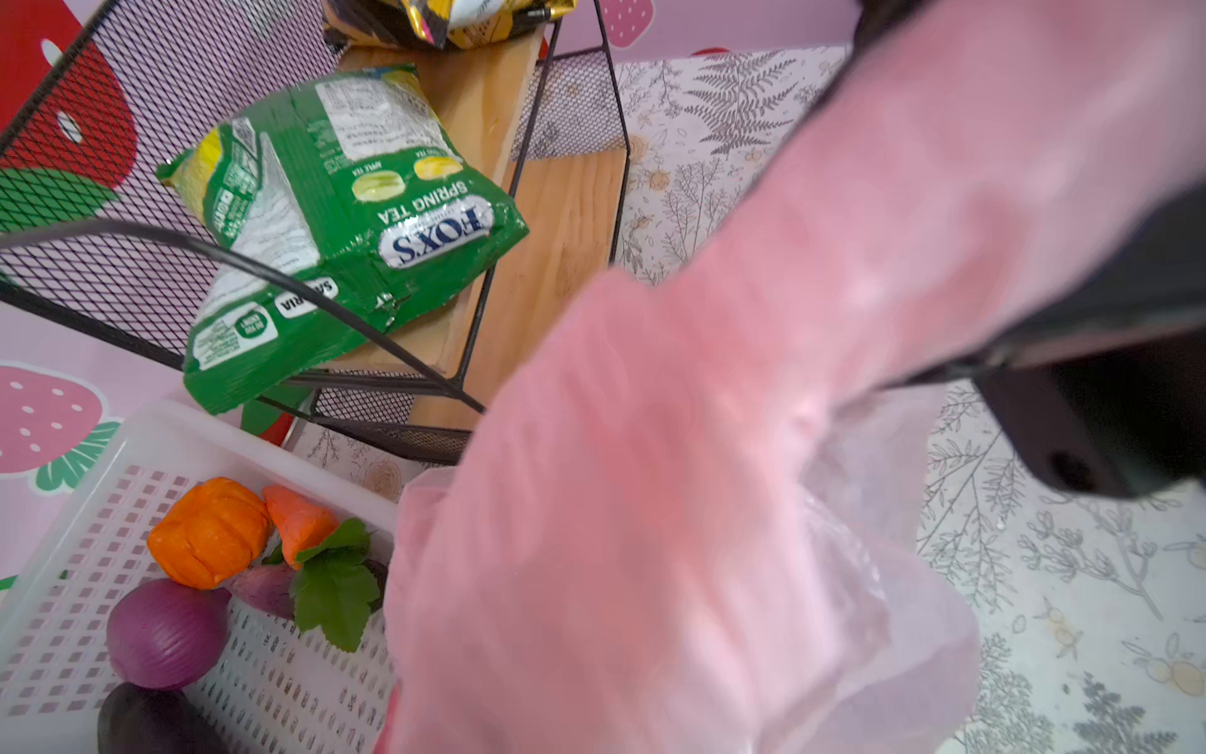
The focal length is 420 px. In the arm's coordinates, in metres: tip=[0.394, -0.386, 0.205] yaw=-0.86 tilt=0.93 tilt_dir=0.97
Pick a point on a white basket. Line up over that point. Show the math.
White basket: pixel (291, 695)
Going straight down, the gripper lands at: (677, 611)
Offset right in the image ~ -0.279 m
Offset up in the image ~ -0.051 m
Image right, in the arm's axes = (cos(yaw), sin(yaw)) = (cos(-0.86), sin(-0.86)) = (0.652, -0.758)
Image up, in the arm's axes = (-sin(yaw), cos(yaw)) = (0.758, 0.652)
Move = offset right * image right + offset up * image up = -0.279 * (0.652, -0.758) + (-0.051) * (0.758, 0.652) = (-0.221, 0.178) m
Goal = tip + move = (0.394, -0.386) + (-0.221, 0.178) = (0.173, -0.208) m
Length of the move = sqrt((-0.221)**2 + 0.178**2) = 0.284 m
Already lined up (within 0.02 m)? 0.284 >= 0.02, so no
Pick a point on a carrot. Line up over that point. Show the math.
Carrot: pixel (303, 522)
Going straight down, the gripper lands at: (677, 611)
Offset right in the image ~ -0.233 m
Offset up in the image ~ 0.051 m
Image right, in the arm's axes = (cos(yaw), sin(yaw)) = (cos(-0.86), sin(-0.86)) = (0.652, -0.758)
Image up, in the arm's axes = (-sin(yaw), cos(yaw)) = (0.758, 0.652)
Move = offset right * image right + offset up * image up = -0.233 * (0.652, -0.758) + 0.051 * (0.758, 0.652) = (-0.113, 0.210) m
Goal = tip + move = (0.394, -0.386) + (-0.113, 0.210) = (0.281, -0.176) m
Length of the move = sqrt((-0.113)**2 + 0.210**2) = 0.238 m
Already lined up (within 0.02 m)? 0.238 >= 0.02, so no
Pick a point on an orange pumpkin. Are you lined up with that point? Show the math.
Orange pumpkin: pixel (207, 540)
Going straight down, the gripper lands at: (677, 611)
Offset right in the image ~ -0.320 m
Offset up in the image ~ 0.044 m
Image right, in the arm's axes = (cos(yaw), sin(yaw)) = (cos(-0.86), sin(-0.86)) = (0.652, -0.758)
Image up, in the arm's axes = (-sin(yaw), cos(yaw)) = (0.758, 0.652)
Move = offset right * image right + offset up * image up = -0.320 * (0.652, -0.758) + 0.044 * (0.758, 0.652) = (-0.175, 0.271) m
Goal = tip + move = (0.394, -0.386) + (-0.175, 0.271) = (0.219, -0.115) m
Length of the move = sqrt((-0.175)**2 + 0.271**2) = 0.323 m
Lined up (within 0.02 m)? 0.323 >= 0.02, so no
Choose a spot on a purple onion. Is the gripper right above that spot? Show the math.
Purple onion: pixel (165, 639)
Going straight down, the gripper lands at: (677, 611)
Offset right in the image ~ -0.341 m
Offset up in the image ~ -0.016 m
Image right, in the arm's axes = (cos(yaw), sin(yaw)) = (cos(-0.86), sin(-0.86)) = (0.652, -0.758)
Image up, in the arm's axes = (-sin(yaw), cos(yaw)) = (0.758, 0.652)
Move = offset right * image right + offset up * image up = -0.341 * (0.652, -0.758) + (-0.016) * (0.758, 0.652) = (-0.234, 0.248) m
Goal = tip + move = (0.394, -0.386) + (-0.234, 0.248) = (0.160, -0.138) m
Length of the move = sqrt((-0.234)**2 + 0.248**2) = 0.341 m
Lined up (within 0.02 m)? 0.341 >= 0.02, so no
